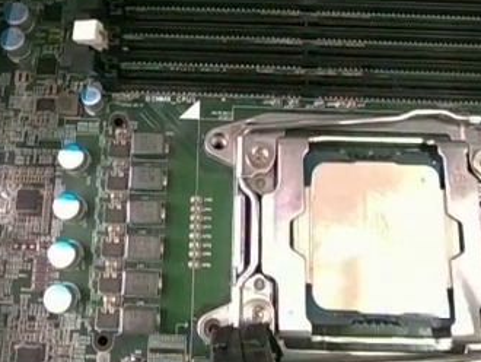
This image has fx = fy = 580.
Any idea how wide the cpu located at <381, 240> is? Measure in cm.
~4.4 cm
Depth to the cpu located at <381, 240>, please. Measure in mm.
~167 mm
